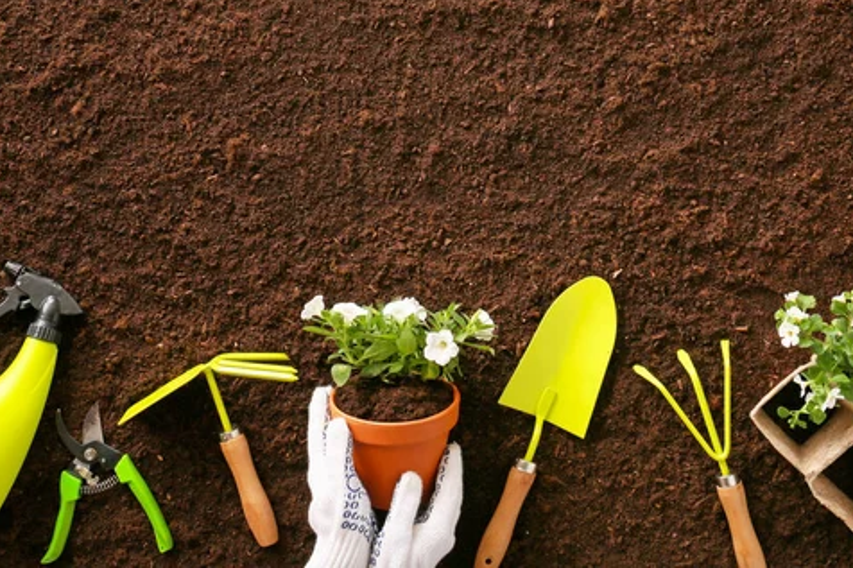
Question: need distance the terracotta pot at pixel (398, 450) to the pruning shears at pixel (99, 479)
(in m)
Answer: 0.315 metres

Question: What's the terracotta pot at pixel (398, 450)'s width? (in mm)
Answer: 130 millimetres

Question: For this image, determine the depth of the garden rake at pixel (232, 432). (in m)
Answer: 1.485 metres

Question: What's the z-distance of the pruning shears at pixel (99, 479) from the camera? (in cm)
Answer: 150.7 centimetres

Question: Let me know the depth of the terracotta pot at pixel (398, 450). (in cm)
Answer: 141.3 centimetres

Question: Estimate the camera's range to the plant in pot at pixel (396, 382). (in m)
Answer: 1.426 metres

